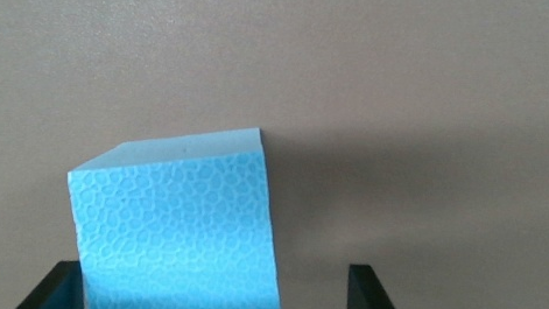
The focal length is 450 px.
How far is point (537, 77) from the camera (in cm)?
19.0
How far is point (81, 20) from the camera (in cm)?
19.0
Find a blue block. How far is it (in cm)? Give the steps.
Location: (171, 211)
Edge pixels: (79, 254), (271, 233)
Size in pixels = sqrt((271 - 79)^2 + (254 - 233)^2) = 193 px
Real size: about 5.7 cm
Distance = focal length * real size / size in pixels = 450 * 5.7 / 193 = 13.3 cm
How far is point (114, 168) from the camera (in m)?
0.132
